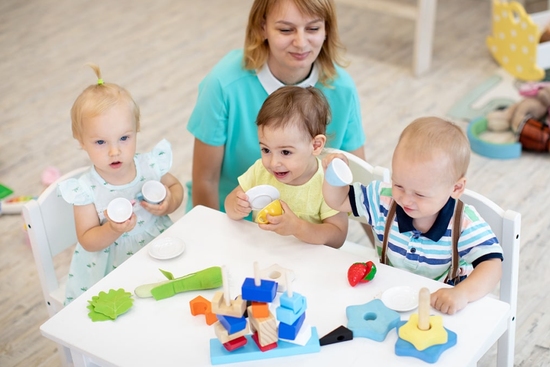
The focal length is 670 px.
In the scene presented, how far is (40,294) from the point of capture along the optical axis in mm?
2227

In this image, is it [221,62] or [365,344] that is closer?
[365,344]

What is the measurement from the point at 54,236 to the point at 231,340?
2.29 feet

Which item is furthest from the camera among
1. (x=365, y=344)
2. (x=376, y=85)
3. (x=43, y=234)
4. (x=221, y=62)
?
(x=376, y=85)

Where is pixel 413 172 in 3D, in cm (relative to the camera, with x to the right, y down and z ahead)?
(26, -2, 126)

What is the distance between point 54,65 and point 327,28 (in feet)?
7.69

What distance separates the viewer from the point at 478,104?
315 centimetres

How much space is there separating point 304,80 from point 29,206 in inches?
31.5

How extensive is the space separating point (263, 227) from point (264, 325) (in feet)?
1.12

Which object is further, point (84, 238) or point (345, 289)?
point (84, 238)

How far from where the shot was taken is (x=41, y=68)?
12.1ft

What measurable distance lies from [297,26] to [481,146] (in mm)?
1376

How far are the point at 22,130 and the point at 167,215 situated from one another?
1680 mm

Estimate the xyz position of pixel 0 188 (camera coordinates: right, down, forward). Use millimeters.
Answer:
(-1128, 22, 2750)

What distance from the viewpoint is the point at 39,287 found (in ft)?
7.39

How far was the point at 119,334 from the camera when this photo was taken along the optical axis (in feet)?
3.97

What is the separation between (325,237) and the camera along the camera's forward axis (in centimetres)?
148

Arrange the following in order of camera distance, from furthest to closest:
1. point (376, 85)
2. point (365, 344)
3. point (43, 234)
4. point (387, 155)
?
point (376, 85), point (387, 155), point (43, 234), point (365, 344)

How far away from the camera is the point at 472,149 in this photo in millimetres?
2871

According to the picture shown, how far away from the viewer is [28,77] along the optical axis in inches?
142

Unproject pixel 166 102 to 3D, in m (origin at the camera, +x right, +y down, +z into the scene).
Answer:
(-0.54, -0.40, 3.35)

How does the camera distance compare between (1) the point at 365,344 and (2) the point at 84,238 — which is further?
(2) the point at 84,238

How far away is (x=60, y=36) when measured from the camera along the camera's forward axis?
4.03 meters
